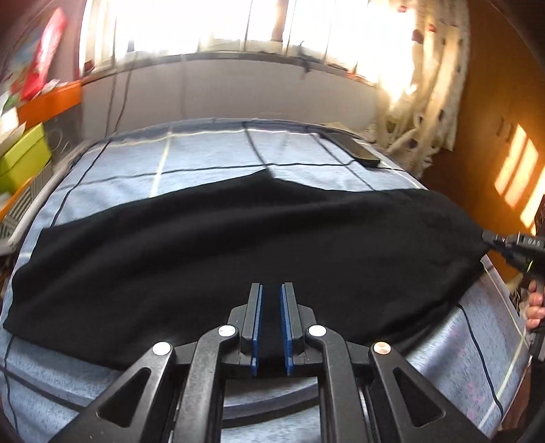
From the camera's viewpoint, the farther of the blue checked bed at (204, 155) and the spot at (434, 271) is the blue checked bed at (204, 155).
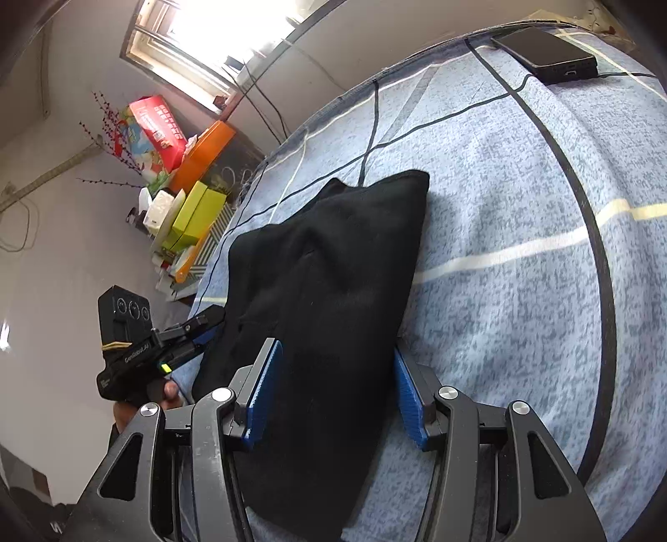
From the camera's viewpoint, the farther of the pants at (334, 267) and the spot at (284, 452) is the pants at (334, 267).
